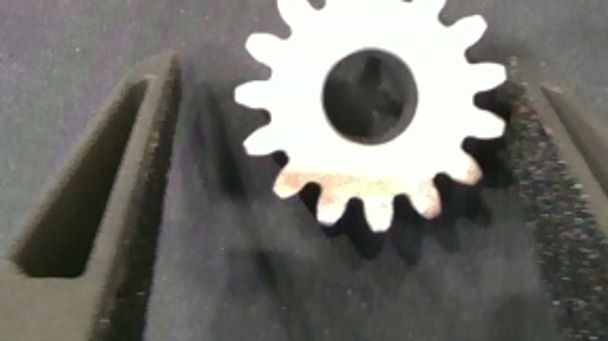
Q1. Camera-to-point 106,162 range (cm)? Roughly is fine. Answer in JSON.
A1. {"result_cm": 10}

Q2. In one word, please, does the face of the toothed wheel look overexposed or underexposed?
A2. Overexposed

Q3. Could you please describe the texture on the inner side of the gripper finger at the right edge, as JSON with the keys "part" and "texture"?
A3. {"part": "inner side of the right gripper finger", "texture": "speckled and grainy"}

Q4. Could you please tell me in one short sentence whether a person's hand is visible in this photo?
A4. No, there is no person's hand in view.

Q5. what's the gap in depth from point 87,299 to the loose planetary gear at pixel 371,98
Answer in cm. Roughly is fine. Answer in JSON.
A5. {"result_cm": 6}

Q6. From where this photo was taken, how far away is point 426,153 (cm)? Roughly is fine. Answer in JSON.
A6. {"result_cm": 11}

